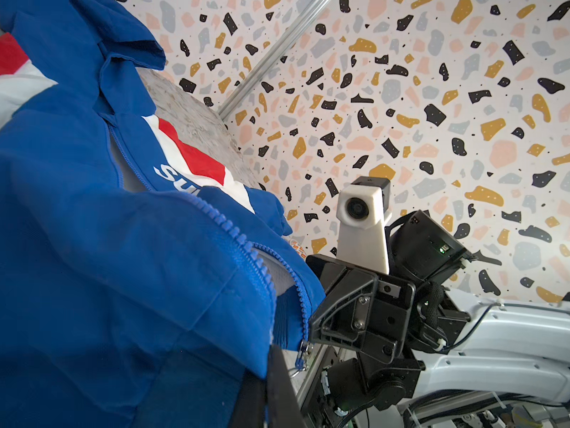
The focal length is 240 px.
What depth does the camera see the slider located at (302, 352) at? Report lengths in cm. Its depth is about 16.4 centimetres.
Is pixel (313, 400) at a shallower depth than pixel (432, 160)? Yep.
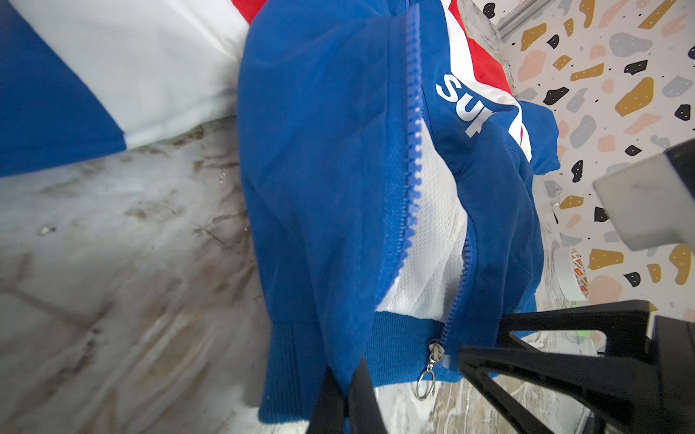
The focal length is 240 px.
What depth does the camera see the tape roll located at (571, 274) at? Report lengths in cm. Its depth is about 41.1 centimetres.
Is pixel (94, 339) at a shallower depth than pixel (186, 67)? Yep.
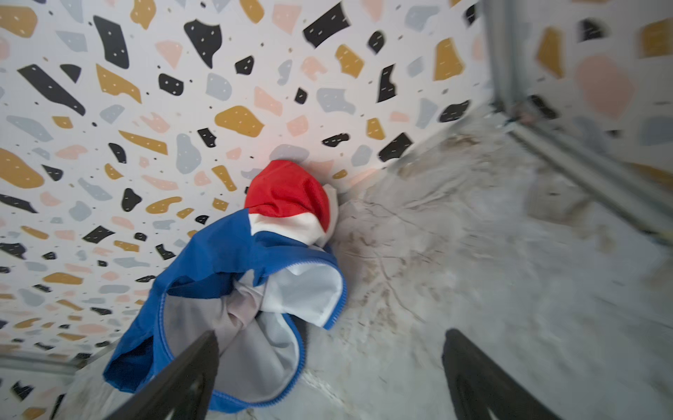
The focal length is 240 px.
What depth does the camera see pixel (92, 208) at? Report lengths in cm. Its depth is about 38.6 centimetres.
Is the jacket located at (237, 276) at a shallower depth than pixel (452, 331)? Nope.
